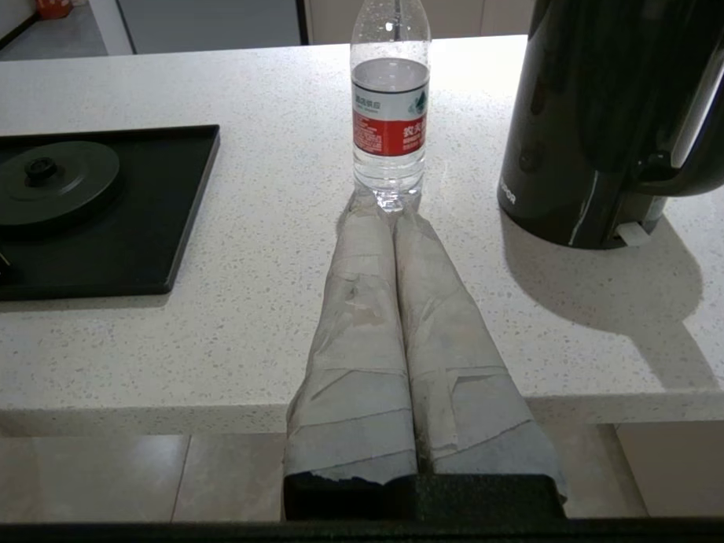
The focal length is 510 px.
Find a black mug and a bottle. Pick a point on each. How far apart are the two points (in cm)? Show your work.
Black mug: at (661, 57), depth ≈ 29.6 cm
Bottle: at (392, 24), depth ≈ 35.1 cm
Gap in the image plane ≈ 16.2 cm
Depth gap = 35.1 − 29.6 = 5.5 cm
Total distance = √(gap in the image plane² + depth gap²) = √(16.2² + 5.5²) = 17.1 cm
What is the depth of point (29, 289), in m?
0.395
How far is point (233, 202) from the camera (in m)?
0.472
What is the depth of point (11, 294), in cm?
39.5
